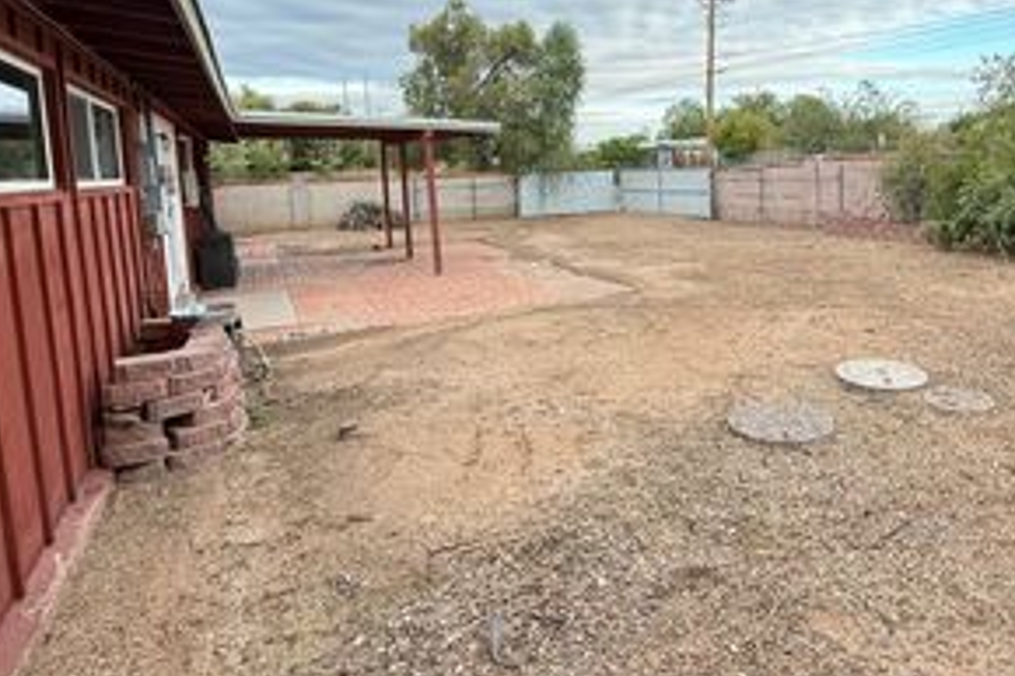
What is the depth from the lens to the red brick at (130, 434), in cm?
376.0
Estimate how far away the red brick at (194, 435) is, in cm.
395.1
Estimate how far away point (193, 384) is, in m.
3.967
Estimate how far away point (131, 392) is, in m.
3.776
